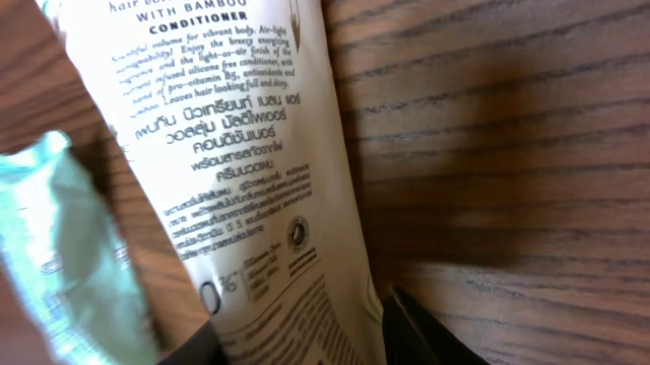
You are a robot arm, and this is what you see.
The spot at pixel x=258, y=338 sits 2.6 inches from the camera.
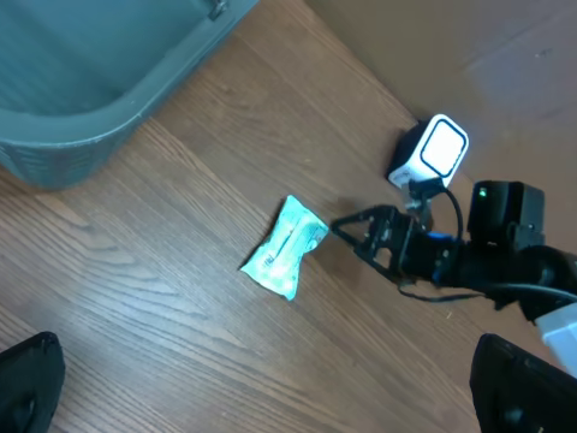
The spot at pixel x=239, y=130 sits 22.6 inches from the camera.
